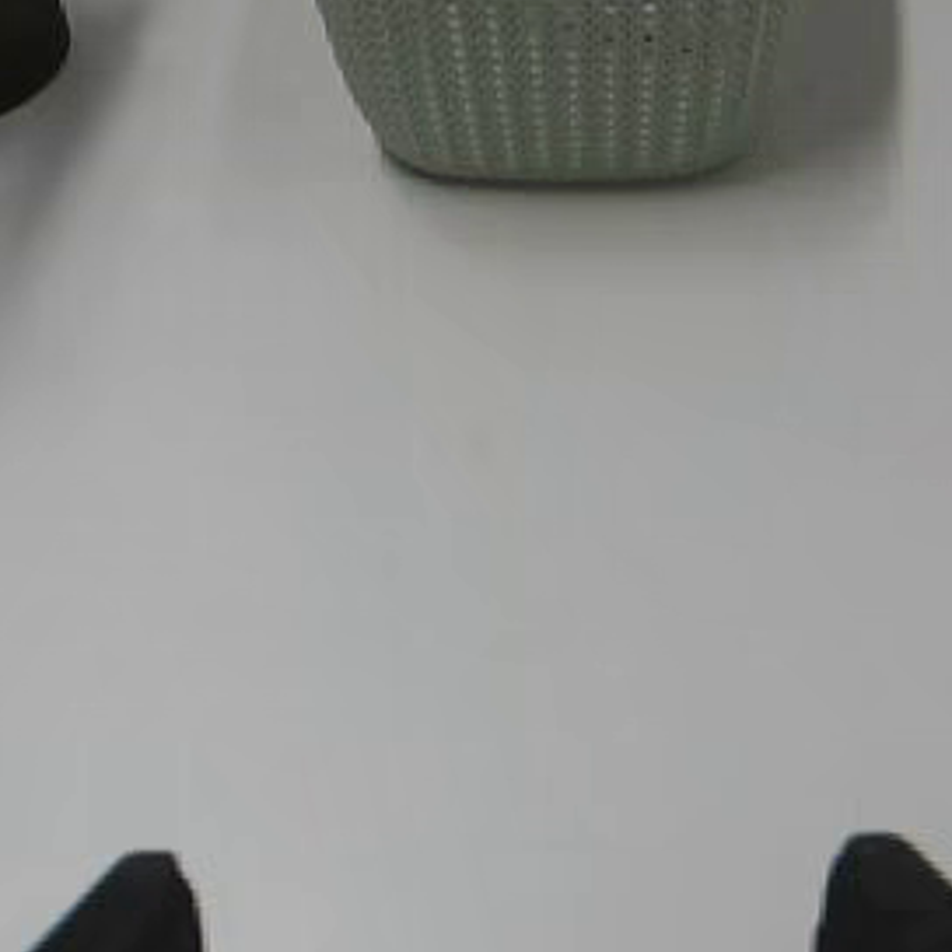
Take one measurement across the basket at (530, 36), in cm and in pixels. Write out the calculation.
Actual span ~ 13.0 cm
Edges: (323, 14), (789, 14)
Apparent span = 789 - 323 = 466 px
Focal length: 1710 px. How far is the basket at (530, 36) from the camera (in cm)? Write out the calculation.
Distance = focal length * actual span / apparent span = 1710 * 13.0 / 466 = 47.7 cm
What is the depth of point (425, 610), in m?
0.427
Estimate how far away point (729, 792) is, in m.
0.392
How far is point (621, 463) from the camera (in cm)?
45.4
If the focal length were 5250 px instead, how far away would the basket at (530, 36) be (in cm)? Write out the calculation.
Distance = focal length * actual span / apparent span = 5250 * 13.0 / 466 = 146.5 cm
